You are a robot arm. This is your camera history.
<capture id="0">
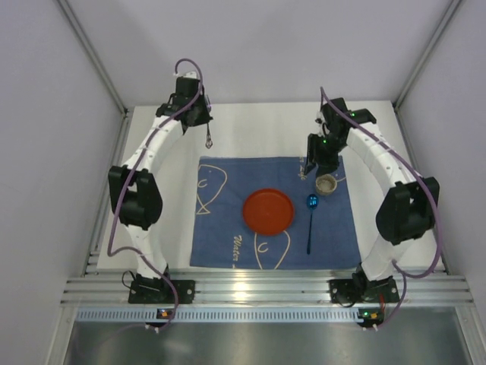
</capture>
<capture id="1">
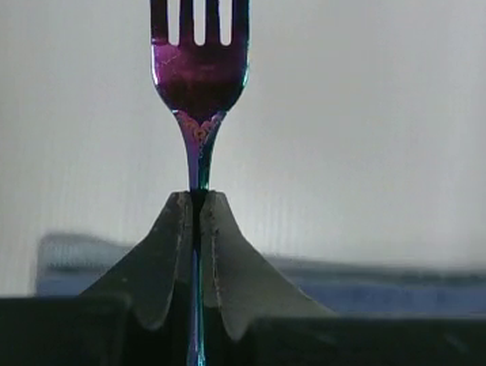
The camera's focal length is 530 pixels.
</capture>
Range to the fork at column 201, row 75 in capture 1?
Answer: The fork at column 201, row 75 in capture 1 is at a depth of 13.1 centimeters.
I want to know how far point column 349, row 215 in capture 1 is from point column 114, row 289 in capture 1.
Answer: The estimated distance from point column 114, row 289 in capture 1 to point column 349, row 215 in capture 1 is 28.8 centimeters.
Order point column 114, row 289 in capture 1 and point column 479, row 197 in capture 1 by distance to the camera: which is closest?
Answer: Measured from the camera, the closer of point column 114, row 289 in capture 1 and point column 479, row 197 in capture 1 is point column 114, row 289 in capture 1.
